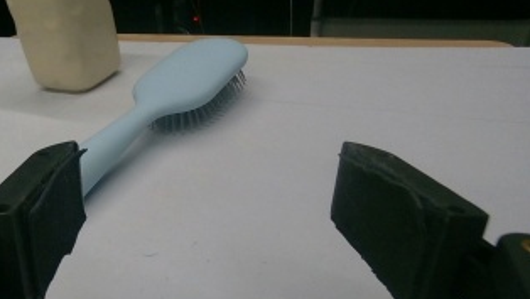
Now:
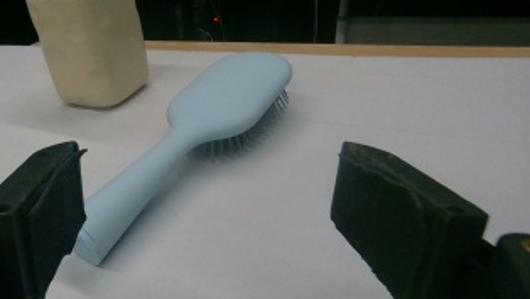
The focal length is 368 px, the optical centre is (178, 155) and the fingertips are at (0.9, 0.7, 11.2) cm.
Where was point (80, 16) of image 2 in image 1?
[53, 3]
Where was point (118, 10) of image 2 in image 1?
out of view
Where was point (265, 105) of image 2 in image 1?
[221, 83]
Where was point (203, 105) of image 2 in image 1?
[164, 83]
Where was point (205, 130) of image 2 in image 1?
[165, 105]
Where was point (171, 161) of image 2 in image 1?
[132, 132]
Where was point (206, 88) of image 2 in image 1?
[169, 68]
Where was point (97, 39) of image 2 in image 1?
[70, 26]
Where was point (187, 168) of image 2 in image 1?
[150, 140]
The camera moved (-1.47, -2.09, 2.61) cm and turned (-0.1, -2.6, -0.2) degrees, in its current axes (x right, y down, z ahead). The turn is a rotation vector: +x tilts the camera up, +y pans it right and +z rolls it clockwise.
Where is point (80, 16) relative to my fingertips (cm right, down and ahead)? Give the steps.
Match in image 1: (53, 3)
Lens distortion: small
Corrected for the turn = (53, 3) rotated by (0.1, 2.6, 0.2) degrees = (72, 4)
Shift in y = 4 - 16 = -12 px
Pixels from centre = 4 - 155 = -151 px
Depth = (focal length × move down - pixels from centre × move ahead) / shift = (368 × (-2.09) - (-151) × 2.61) / (-12) = (-769.12 - (-394.11)) / (-12) = -375.01 / (-12) = 31.3 cm
Right of the camera = (x - centre x) × depth / focal length = (80 - 178) × 31.3 / 368 = -8.3 cm
Down from the camera = (y - centre y) × depth / focal length = (16 - 155) × 31.3 / 368 = -11.8 cm
Offset = (right, down, depth) - fingertips = (-8.3, -11.8, 31.3) - (0.9, 0.7, 11.2) = (-9.2, -12.5, 20.1) cm
Between the fingers? no
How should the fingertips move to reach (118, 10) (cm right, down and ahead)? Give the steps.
Match in image 1: out of view, so can't triangulate
Estimated depth ≈ 32.8 cm
Right of the camera = (x - centre x) × depth / focal length = (118 - 178) × 32.8 / 368 = -5.3 cm
Down from the camera = (y - centre y) × depth / focal length = (10 - 155) × 32.8 / 368 = -12.9 cm
Offset = (right, down, depth) - fingertips = (-5.3, -12.9, 32.8) - (0.9, 0.7, 11.2) = (-6.2, -13.6, 21.6) cm
Between the fingers? no
